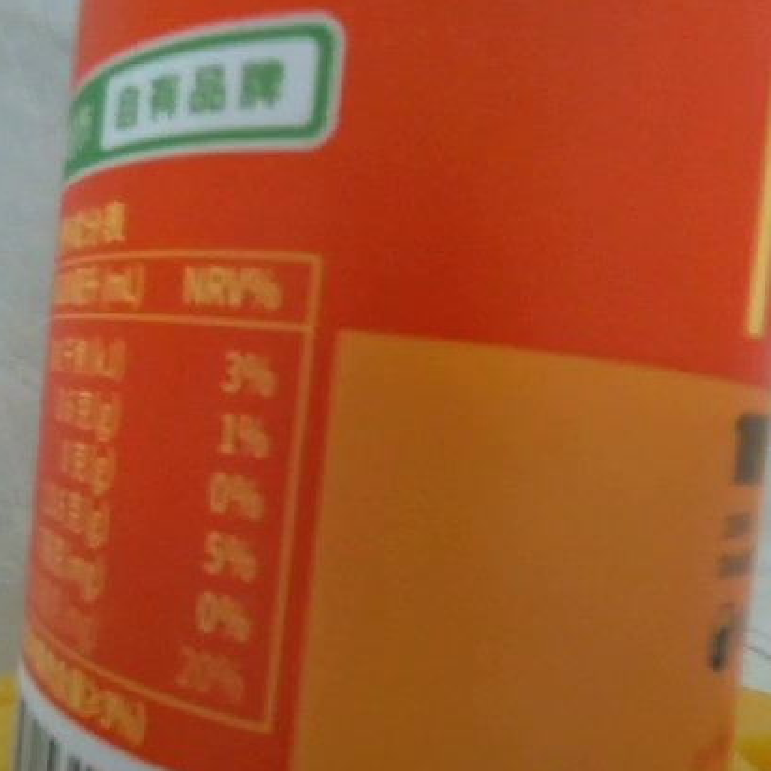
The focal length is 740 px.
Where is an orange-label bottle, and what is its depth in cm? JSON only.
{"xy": [421, 274], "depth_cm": 4.5}
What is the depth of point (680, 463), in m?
0.05
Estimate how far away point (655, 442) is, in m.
0.05
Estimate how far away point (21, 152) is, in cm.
8.9
